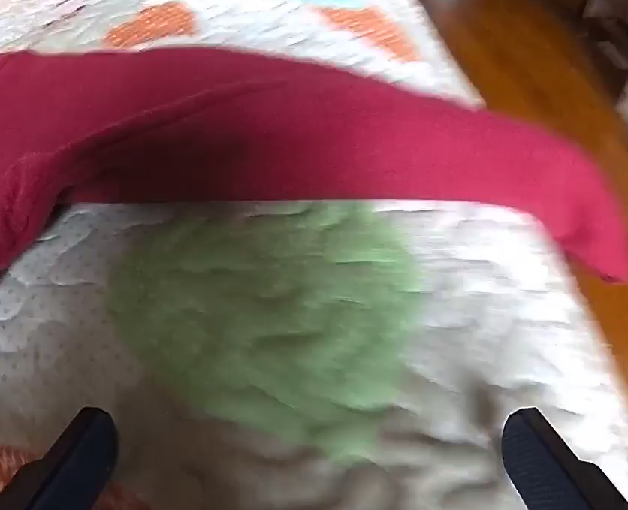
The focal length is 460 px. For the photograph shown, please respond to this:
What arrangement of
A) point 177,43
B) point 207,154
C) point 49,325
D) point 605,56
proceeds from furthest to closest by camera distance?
point 605,56 > point 177,43 > point 207,154 > point 49,325

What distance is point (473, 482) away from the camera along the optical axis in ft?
0.40

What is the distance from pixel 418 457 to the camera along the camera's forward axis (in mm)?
126

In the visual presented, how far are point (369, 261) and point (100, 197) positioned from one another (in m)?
0.11

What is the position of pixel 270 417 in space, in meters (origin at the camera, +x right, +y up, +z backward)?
(-0.013, -0.048, -0.131)

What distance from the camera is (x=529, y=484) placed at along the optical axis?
8.9 cm

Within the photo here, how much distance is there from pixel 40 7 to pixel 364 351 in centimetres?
35.7

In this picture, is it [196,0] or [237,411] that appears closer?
[237,411]

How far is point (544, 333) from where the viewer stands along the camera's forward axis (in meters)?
0.16

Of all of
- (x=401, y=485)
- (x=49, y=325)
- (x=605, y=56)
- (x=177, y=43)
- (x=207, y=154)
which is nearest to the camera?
(x=401, y=485)

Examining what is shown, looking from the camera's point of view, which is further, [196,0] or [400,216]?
[196,0]

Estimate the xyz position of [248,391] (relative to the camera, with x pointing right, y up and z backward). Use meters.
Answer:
(-0.020, -0.041, -0.134)

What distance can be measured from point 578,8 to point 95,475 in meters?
2.44

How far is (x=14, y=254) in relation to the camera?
0.487 feet

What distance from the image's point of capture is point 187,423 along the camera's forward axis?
5.00 inches

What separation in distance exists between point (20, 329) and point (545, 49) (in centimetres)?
185.4

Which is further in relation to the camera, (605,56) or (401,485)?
(605,56)

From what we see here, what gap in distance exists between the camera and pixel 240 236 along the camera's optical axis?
0.545 feet

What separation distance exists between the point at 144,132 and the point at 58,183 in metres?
0.04

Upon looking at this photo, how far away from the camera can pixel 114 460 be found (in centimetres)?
10.0

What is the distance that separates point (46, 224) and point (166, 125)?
2.50 inches

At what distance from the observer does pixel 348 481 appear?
12.1cm

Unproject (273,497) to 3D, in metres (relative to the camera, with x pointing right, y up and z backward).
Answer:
(-0.011, -0.068, -0.117)
